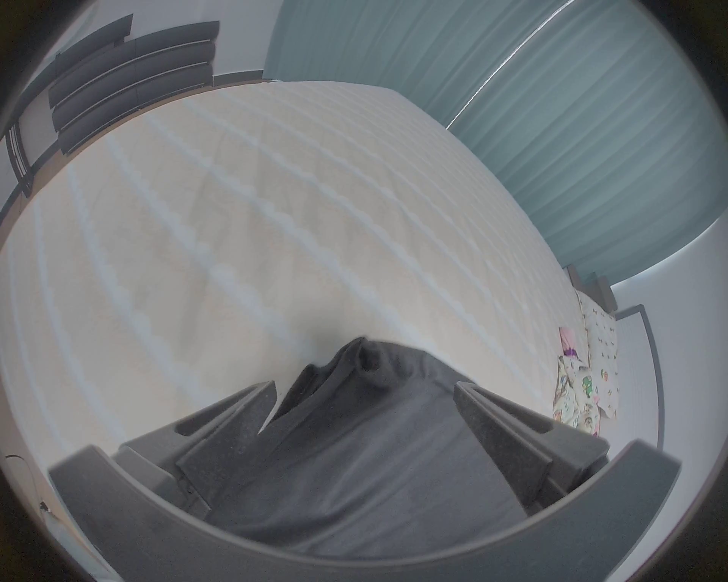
Input: What's the distance to the spot at (x=212, y=133) from the camera position?
A: 1.8 cm
B: 3.9 cm
C: 8.5 cm
D: 18.3 cm
Output: D: 18.3 cm
Input: Please tell me the depth of the spot at (x=305, y=210) as seen from the camera.
A: 43.0 cm
B: 4.3 cm
C: 19.9 cm
D: 9.2 cm
Output: C: 19.9 cm
Input: How far away from the viewer does the spot at (x=472, y=132) sit?
A: 169.3 cm
B: 88.6 cm
C: 323.4 cm
Output: B: 88.6 cm
Input: Depth of the spot at (x=297, y=403) from the viewer?
A: 12.5 cm
B: 8.2 cm
Output: A: 12.5 cm
Input: How far into the scene is the spot at (x=427, y=270), counting from the camera?
A: 24.8 cm
B: 17.2 cm
C: 35.7 cm
D: 51.4 cm
Output: A: 24.8 cm
Input: Does the spot at (x=308, y=283) sit beyond the 40 cm mark from the camera?
A: Yes
B: No
Output: B: No
